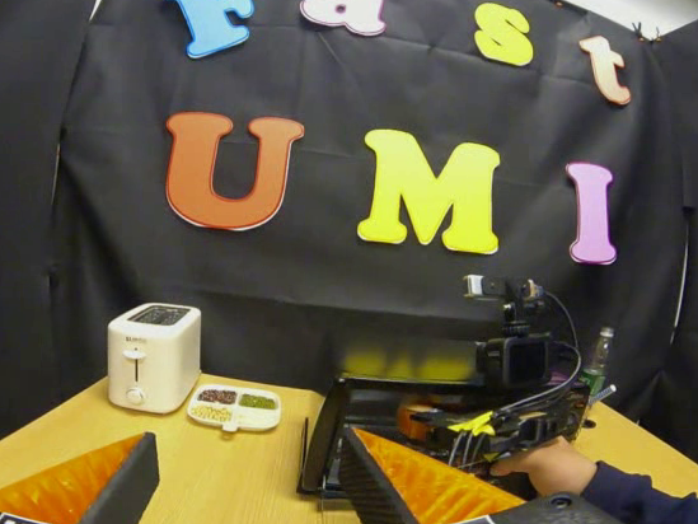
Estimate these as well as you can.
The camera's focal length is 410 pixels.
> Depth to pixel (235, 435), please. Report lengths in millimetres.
563 mm
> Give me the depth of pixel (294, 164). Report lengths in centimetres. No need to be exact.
93 cm
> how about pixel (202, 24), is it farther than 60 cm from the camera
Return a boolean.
true
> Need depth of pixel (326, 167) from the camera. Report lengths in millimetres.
934 mm
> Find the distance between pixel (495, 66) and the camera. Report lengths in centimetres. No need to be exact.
100 cm
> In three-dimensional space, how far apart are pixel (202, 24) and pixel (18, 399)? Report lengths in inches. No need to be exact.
49 in
